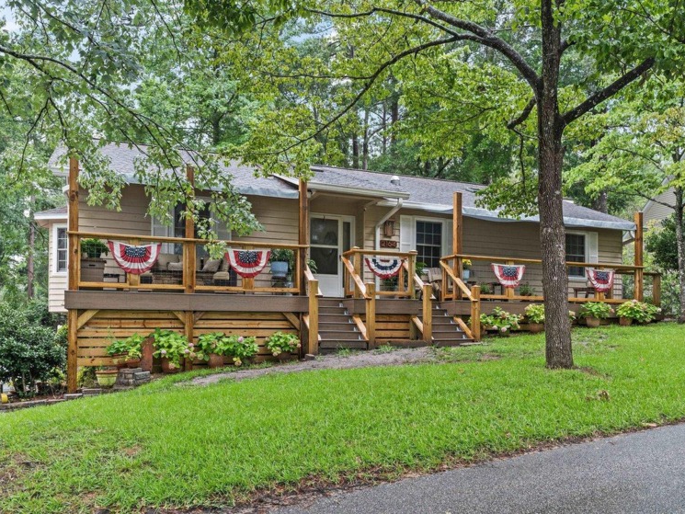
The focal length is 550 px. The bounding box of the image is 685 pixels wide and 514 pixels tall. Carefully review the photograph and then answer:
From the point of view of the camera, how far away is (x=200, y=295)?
9550 mm

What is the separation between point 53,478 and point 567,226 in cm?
1377

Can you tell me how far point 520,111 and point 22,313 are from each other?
9.61 metres

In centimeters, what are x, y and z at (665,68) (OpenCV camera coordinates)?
(310, -181, 528)

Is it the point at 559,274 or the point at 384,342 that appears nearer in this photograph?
the point at 559,274

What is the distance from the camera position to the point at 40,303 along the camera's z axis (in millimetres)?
17605

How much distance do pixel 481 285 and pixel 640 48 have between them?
8.55m

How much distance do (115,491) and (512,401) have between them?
145 inches

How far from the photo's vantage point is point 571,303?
12835mm

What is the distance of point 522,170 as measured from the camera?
957cm

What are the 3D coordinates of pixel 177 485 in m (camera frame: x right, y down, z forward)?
(-1.10, 1.52, 3.70)

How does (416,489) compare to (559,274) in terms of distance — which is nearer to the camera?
(416,489)

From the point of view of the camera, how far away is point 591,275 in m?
13.0

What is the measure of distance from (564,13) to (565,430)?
4.69 metres

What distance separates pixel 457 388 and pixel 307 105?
4.70 metres

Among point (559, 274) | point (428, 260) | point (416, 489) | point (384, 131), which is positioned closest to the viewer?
point (416, 489)

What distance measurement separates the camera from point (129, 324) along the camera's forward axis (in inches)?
364

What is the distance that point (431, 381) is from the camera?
254 inches

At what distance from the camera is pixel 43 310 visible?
56.5 feet

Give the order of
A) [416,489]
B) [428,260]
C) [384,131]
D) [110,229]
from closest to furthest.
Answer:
[416,489] → [384,131] → [110,229] → [428,260]

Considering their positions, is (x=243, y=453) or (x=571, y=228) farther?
(x=571, y=228)

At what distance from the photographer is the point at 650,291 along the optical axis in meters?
17.9

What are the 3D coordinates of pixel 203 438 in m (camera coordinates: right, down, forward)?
(-1.15, 1.50, 4.57)
